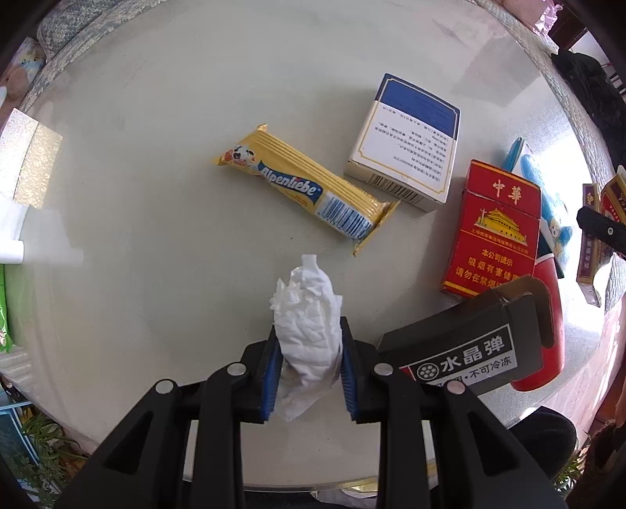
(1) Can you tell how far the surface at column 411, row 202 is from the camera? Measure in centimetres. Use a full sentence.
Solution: By my estimate, the surface at column 411, row 202 is 13.6 cm from the camera.
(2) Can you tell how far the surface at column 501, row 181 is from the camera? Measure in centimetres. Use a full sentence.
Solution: By my estimate, the surface at column 501, row 181 is 11.0 cm from the camera.
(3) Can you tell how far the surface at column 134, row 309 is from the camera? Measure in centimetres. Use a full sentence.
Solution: By my estimate, the surface at column 134, row 309 is 13.8 cm from the camera.
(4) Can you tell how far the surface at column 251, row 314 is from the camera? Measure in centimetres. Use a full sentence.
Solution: By my estimate, the surface at column 251, row 314 is 13.8 cm from the camera.
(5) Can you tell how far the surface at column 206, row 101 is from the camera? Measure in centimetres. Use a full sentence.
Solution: By my estimate, the surface at column 206, row 101 is 14.3 cm from the camera.
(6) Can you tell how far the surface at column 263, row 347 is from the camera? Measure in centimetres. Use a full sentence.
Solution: By my estimate, the surface at column 263, row 347 is 9.2 cm from the camera.
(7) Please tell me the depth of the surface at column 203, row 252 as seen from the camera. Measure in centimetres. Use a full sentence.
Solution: From where the picture was taken, the surface at column 203, row 252 is about 13.9 cm away.
